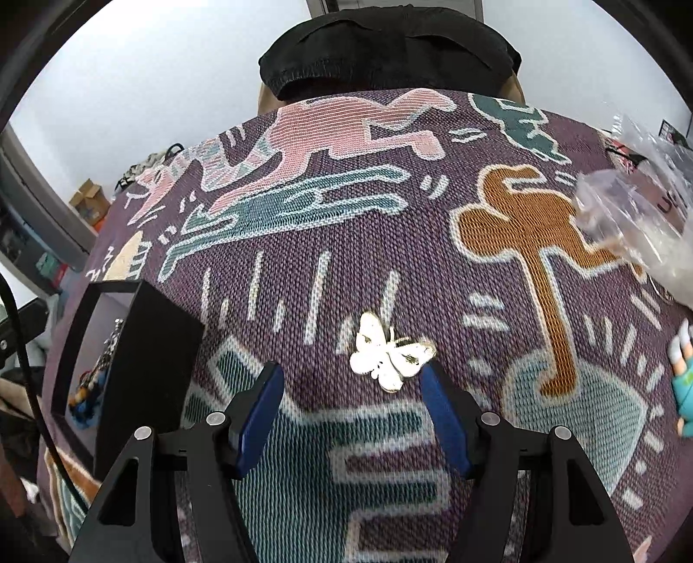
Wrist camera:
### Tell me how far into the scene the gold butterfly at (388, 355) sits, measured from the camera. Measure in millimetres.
roughly 126 mm

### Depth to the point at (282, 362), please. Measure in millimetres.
roughly 138 mm

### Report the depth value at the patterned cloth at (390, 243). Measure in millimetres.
roughly 164 mm

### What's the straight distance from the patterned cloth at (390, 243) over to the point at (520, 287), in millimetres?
roughly 84 mm

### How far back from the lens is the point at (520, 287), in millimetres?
roughly 131 mm

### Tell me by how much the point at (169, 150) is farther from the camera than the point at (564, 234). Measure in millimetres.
roughly 1056 mm

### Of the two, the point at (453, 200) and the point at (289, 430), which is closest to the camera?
the point at (289, 430)

